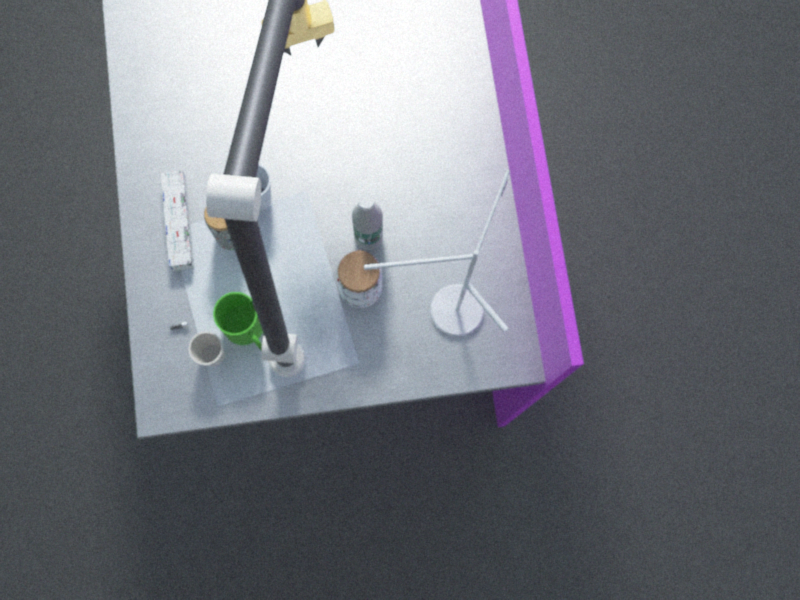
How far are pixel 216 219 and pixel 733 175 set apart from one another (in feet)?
5.797

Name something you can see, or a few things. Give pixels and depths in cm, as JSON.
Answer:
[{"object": "box", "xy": [177, 220], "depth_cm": 195.4}, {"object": "cup", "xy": [206, 349], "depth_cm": 193.1}]

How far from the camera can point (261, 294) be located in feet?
4.834

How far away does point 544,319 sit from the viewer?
6.092 feet

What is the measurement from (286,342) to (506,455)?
1.197 metres

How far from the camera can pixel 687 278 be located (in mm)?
2876

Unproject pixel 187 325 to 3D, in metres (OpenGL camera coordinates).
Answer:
(-0.423, -0.051, -1.933)

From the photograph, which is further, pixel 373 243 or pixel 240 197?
pixel 373 243

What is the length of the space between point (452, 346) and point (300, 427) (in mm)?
947

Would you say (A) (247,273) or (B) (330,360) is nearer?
(A) (247,273)

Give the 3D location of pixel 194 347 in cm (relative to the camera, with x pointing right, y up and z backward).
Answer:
(-39.7, -9.2, -187.7)

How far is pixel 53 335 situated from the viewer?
2813mm

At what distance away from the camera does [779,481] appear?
274.8 centimetres

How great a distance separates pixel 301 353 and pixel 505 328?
1.409 feet

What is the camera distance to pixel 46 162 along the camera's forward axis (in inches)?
115.34

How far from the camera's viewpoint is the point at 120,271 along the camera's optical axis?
112.52 inches

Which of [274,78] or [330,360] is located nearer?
[274,78]

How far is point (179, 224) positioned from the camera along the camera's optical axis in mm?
1952
